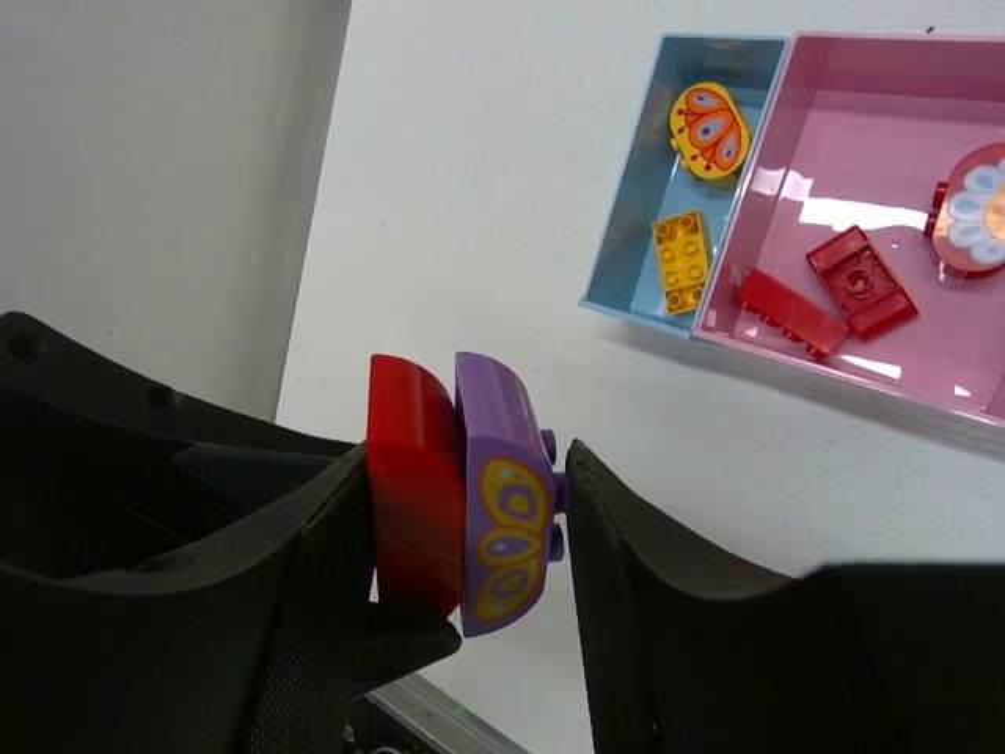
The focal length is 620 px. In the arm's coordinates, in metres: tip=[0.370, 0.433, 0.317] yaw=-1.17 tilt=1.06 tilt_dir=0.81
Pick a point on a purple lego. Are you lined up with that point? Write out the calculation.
Purple lego: at (518, 494)
Going straight down, the gripper lands at: (761, 430)
Offset right in the picture ≈ 0.022 m (measured parallel to the ground, though from here the point appears left of the landing spot)
Offset up in the picture ≈ -0.006 m
Picture right, in the arm's axes = (cos(yaw), sin(yaw)) = (cos(-1.17), sin(-1.17)) = (0.390, -0.921)
Picture up, in the arm's axes = (-sin(yaw), cos(yaw)) = (0.921, 0.390)
Move = offset right × picture right + offset up × picture up = 0.022 × (0.390, -0.921) + (-0.006) × (0.921, 0.390) = (0.003, -0.023) m
New position = tip + move = (0.370, 0.433) + (0.003, -0.023) = (0.373, 0.410) m
Length of the move = √(0.003² + (-0.023)²) = 0.023 m
Lined up (within 0.02 m)? 0.023 ≥ 0.02, so no
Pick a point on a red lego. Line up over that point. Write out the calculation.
Red lego: at (856, 275)
Going straight down, the gripper lands at: (761, 430)
Offset right in the picture ≈ 0.057 m
Offset up in the picture ≈ 0.091 m
Picture right, in the arm's axes = (cos(yaw), sin(yaw)) = (cos(-1.17), sin(-1.17)) = (0.390, -0.921)
Picture up, in the arm's axes = (-sin(yaw), cos(yaw)) = (0.921, 0.390)
Move = offset right × picture right + offset up × picture up = 0.057 × (0.390, -0.921) + 0.091 × (0.921, 0.390) = (0.106, -0.017) m
New position = tip + move = (0.370, 0.433) + (0.106, -0.017) = (0.476, 0.416) m
Length of the move = √(0.106² + (-0.017)²) = 0.107 m
Already lined up (within 0.02 m)? 0.107 ≥ 0.02, so no
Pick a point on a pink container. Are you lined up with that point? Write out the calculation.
Pink container: at (873, 117)
Going straight down, the gripper lands at: (761, 430)
Offset right in the picture ≈ 0.067 m
Offset up in the picture ≈ 0.186 m
Picture right, in the arm's axes = (cos(yaw), sin(yaw)) = (cos(-1.17), sin(-1.17)) = (0.390, -0.921)
Picture up, in the arm's axes = (-sin(yaw), cos(yaw)) = (0.921, 0.390)
Move = offset right × picture right + offset up × picture up = 0.067 × (0.390, -0.921) + 0.186 × (0.921, 0.390) = (0.197, 0.011) m
New position = tip + move = (0.370, 0.433) + (0.197, 0.011) = (0.567, 0.444) m
Length of the move = √(0.197² + 0.011²) = 0.197 m
Lined up (within 0.02 m)? 0.197 ≥ 0.02, so no
